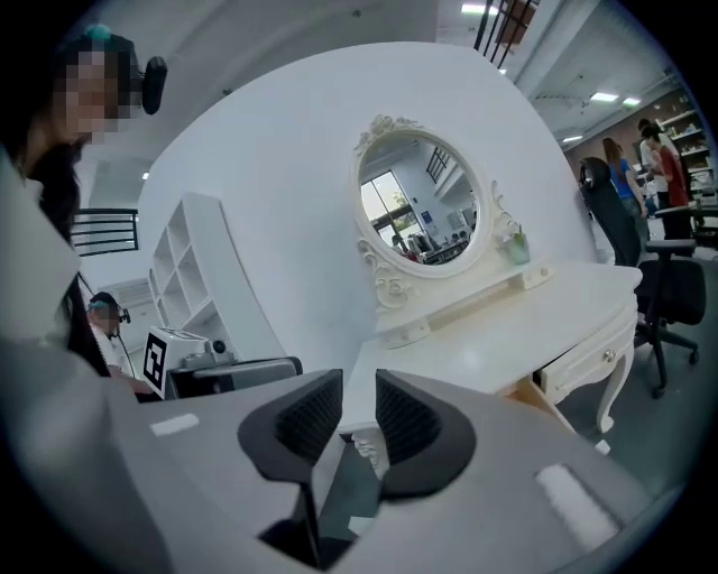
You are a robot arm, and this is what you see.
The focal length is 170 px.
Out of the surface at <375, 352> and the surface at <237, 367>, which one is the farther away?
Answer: surface at <375, 352>
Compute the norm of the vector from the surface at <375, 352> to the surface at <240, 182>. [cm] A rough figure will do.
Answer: 112
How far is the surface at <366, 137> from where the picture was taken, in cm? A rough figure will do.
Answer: 53
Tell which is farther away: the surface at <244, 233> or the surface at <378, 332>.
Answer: surface at <244, 233>
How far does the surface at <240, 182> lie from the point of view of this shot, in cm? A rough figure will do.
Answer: 75
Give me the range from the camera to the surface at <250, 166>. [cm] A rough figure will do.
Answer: 72
